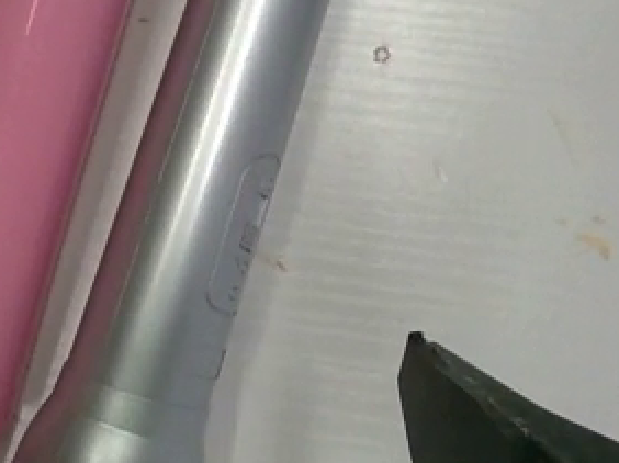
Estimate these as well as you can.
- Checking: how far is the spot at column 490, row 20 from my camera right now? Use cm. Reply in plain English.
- Its depth is about 22.9 cm.
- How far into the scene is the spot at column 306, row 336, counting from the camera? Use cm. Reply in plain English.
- Its depth is about 22.4 cm.
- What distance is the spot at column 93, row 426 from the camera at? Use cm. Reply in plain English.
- Somewhere near 18.3 cm.
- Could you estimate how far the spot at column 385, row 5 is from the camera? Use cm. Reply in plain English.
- I'd say 22.7 cm.
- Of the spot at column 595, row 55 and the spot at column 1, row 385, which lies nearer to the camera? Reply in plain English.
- The spot at column 1, row 385 is closer to the camera.
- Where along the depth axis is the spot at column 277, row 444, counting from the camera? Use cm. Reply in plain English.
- Its depth is about 22.4 cm.
